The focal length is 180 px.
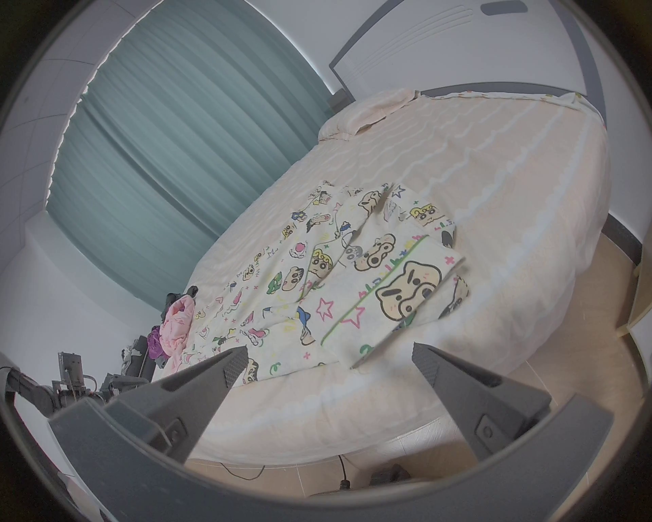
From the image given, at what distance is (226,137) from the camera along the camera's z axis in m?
1.185

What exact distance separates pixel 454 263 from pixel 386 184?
7.50 inches

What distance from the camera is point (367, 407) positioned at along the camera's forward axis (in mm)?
127

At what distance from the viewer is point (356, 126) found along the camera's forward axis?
631 mm

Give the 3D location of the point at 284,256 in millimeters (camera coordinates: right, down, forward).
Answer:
(-90, -12, 376)

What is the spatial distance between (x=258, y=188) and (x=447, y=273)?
171.6cm

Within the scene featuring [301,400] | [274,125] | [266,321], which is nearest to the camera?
[301,400]

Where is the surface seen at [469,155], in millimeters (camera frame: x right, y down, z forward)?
(238, -176, 210)

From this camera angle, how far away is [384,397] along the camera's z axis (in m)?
0.125

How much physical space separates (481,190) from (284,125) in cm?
165.8

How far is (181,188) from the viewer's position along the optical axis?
1.270 m

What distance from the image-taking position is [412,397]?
0.114m

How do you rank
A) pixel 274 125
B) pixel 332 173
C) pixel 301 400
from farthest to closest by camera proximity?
1. pixel 274 125
2. pixel 332 173
3. pixel 301 400

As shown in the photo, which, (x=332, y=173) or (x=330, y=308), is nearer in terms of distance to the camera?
(x=330, y=308)

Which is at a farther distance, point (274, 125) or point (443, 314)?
point (274, 125)

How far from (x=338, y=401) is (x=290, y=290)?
17.9cm

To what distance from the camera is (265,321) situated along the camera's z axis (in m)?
0.248

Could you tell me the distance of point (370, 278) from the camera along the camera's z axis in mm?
162

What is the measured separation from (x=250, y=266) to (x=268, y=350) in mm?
273

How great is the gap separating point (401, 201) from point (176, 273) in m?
2.337

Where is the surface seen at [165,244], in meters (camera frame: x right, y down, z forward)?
(-1.703, -0.187, 1.457)

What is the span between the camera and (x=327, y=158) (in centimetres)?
67.2

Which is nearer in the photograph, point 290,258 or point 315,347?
point 315,347
